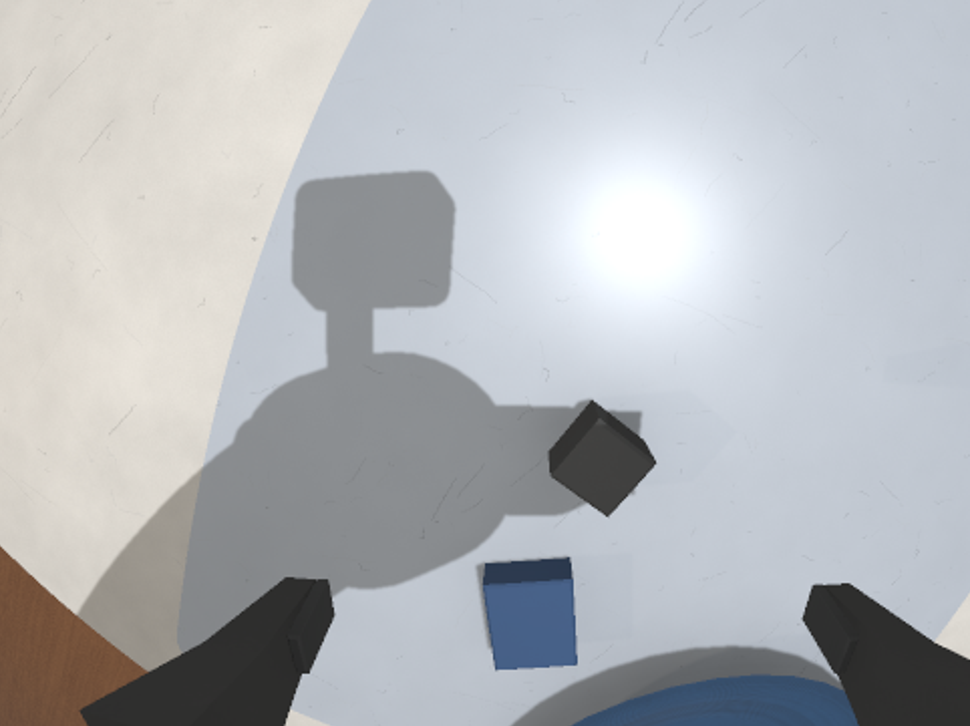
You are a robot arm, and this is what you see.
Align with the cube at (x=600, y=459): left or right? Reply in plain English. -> I'd say right.
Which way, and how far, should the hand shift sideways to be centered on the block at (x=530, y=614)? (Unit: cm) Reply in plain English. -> It comes to 0.8 centimeters to the left.
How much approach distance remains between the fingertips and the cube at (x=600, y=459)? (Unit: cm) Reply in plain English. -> Something like 8.8 centimeters.
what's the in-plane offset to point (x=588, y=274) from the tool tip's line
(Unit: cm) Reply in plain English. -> Roughly 1.1 centimeters to the right and 4.7 centimeters up.
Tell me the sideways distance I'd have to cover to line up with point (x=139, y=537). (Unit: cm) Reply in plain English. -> It comes to 18.6 centimeters to the left.
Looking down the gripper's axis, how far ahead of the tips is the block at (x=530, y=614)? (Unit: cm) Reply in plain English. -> Roughly 9.4 centimeters.
